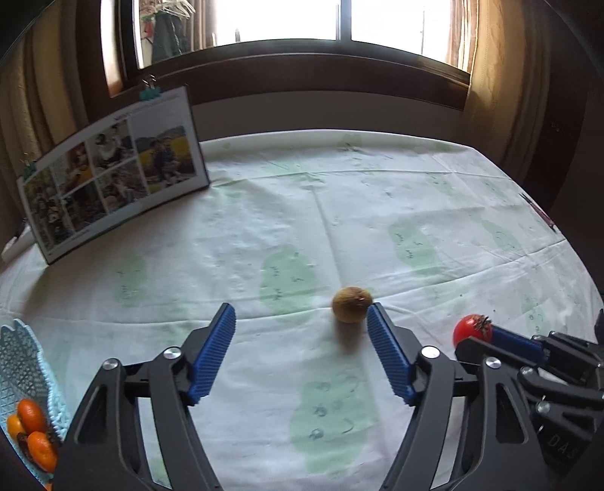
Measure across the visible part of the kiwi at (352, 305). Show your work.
True size ≈ 2.5 cm
Opposite edges: (352, 286), (352, 323)
Apparent size = 323 - 286 = 37 px
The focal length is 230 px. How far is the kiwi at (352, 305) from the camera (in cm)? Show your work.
Distance from the camera = focal length · true size / apparent size = 230 · 2.5 / 37 = 15.5 cm
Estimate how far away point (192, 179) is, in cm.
26.9
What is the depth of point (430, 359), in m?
0.068
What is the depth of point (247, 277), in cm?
18.5
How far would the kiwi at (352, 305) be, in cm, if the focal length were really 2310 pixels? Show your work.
Distance from the camera = focal length · true size / apparent size = 2310 · 2.5 / 37 = 156.1 cm
